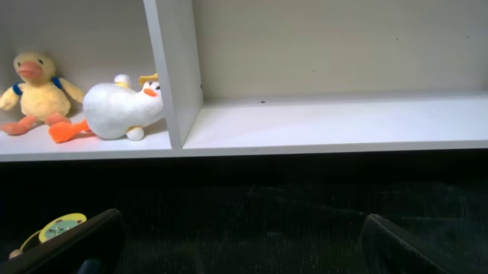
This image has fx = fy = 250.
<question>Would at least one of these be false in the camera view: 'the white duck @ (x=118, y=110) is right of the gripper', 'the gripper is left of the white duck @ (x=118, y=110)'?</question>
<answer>yes</answer>
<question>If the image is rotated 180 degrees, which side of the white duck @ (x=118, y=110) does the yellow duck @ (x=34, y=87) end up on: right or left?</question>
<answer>right</answer>
